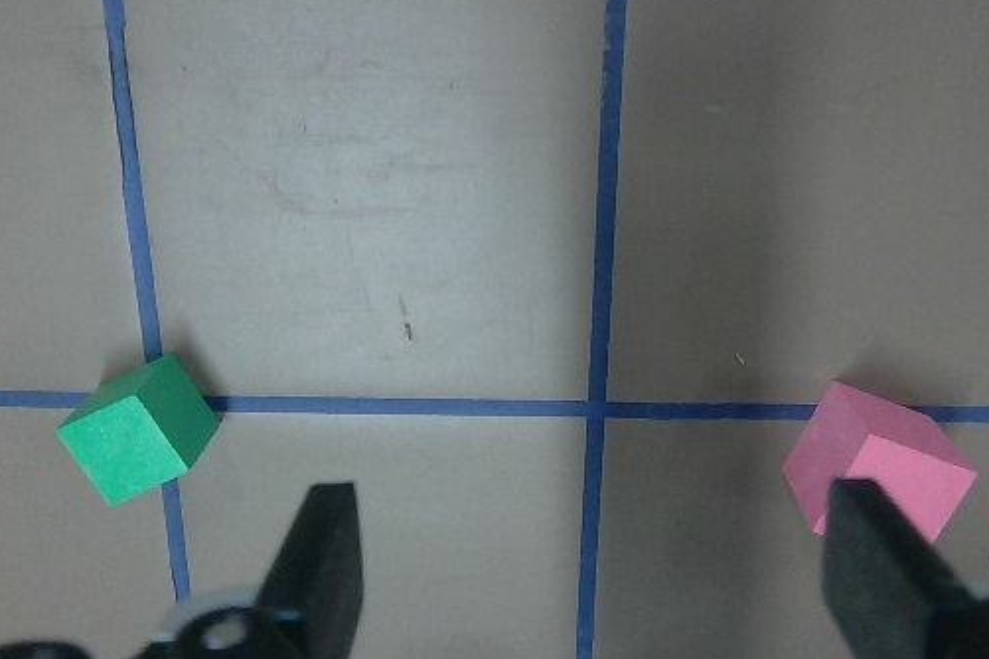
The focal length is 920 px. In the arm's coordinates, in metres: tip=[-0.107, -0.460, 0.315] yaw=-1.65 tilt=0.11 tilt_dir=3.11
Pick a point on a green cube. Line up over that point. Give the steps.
Green cube: pixel (133, 427)
Spot straight below the gripper: (560, 167)
Gap right in the picture ≈ -0.210 m
Gap up in the picture ≈ -0.114 m
Picture right, in the arm's axes = (cos(yaw), sin(yaw)) = (cos(-1.65), sin(-1.65)) = (-0.079, -0.997)
Picture up, in the arm's axes = (-sin(yaw), cos(yaw)) = (0.997, -0.079)
Move = gap right * picture right + gap up * picture up = -0.210 * (-0.079, -0.997) + (-0.114) * (0.997, -0.079) = (-0.097, 0.218) m
Target = tip + move = (-0.107, -0.460) + (-0.097, 0.218) = (-0.204, -0.242) m
Distance to move = sqrt((-0.097)^2 + 0.218^2) = 0.239 m
Already lined up (within 0.02 m)? 0.239 >= 0.02, so no
